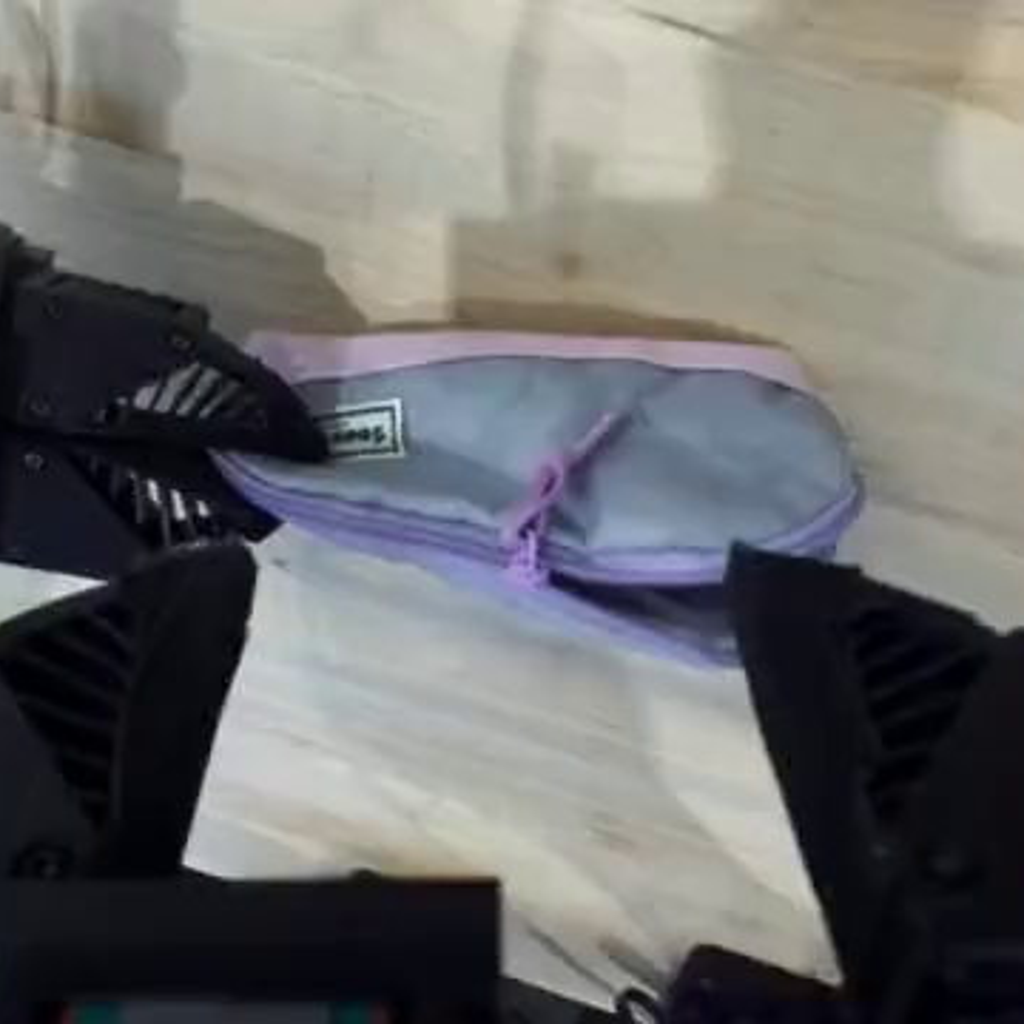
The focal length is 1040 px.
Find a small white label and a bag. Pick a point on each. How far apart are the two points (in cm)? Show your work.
Small white label: at (362, 428), depth ≈ 35.5 cm
Bag: at (558, 467), depth ≈ 32.2 cm
Offset in the image plane ≈ 6.6 cm
Depth offset = 35.5 - 32.2 = 3.3 cm
Straight-line distance = sqrt(offset in the image plane^2 + depth offset^2) = sqrt(6.6^2 + 3.3^2) = 7.4 cm
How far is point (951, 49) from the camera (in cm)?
31.8
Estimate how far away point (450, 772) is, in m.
0.485
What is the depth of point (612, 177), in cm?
35.4
